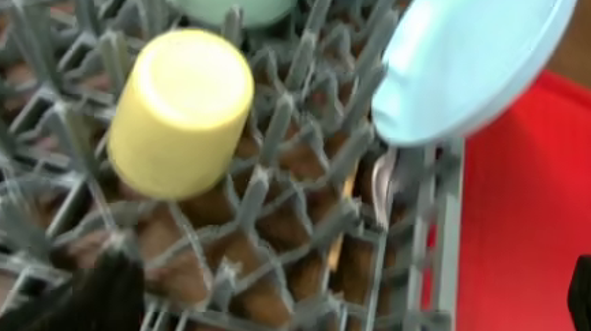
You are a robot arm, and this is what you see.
Fingertips: closer than 20 in to the plate at 478,26? Answer: yes
